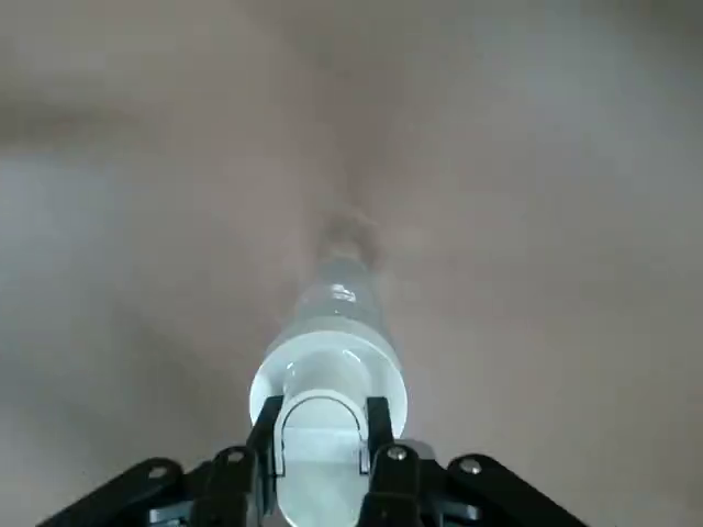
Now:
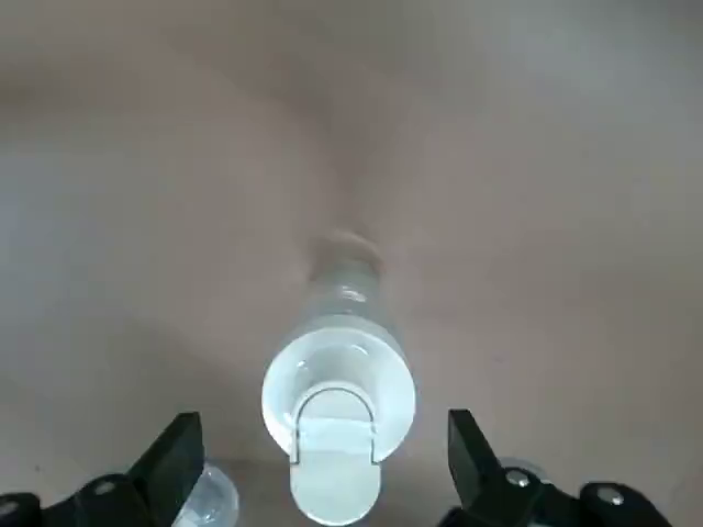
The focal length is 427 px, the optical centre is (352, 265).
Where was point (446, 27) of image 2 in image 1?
[483, 85]
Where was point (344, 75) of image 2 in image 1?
[381, 122]
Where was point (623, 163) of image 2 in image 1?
[641, 227]
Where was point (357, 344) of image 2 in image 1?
moved
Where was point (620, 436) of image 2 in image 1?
[609, 481]
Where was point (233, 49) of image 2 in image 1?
[277, 90]
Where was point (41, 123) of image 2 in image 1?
[92, 144]
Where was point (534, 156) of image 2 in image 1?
[555, 214]
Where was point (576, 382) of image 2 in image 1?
[573, 428]
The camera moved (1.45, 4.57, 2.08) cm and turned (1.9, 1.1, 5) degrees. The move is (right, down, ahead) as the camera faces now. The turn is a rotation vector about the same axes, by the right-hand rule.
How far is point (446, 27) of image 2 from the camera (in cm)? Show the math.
Match in image 1: (483, 85)
Lens distortion: small
Without the rotation = (483, 85) rotated by (-1.9, -1.1, -5) degrees = (457, 92)
Disparity in y = 92 − 27 = 65 px
Pixels from centre = 92 − 265 = -173 px
Depth = (focal length × move down − pixels from centre × move ahead) ÷ disparity = (427 × 4.57 − (-173) × 2.08) ÷ 65 = (1951.39 − (-359.84)) ÷ 65 = 2311.23 ÷ 65 = 35.6 cm
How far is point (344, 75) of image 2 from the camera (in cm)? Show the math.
Match in image 1: (381, 122)
Lens distortion: small
Without the rotation = (381, 122) rotated by (-1.9, -1.1, -5) degrees = (361, 136)
Disparity in y = 136 − 75 = 61 px
Pixels from centre = 136 − 265 = -129 px
Depth = (focal length × move down − pixels from centre × move ahead) ÷ disparity = (427 × 4.57 − (-129) × 2.08) ÷ 61 = (1951.39 − (-268.32)) ÷ 61 = 2219.71 ÷ 61 = 36.4 cm
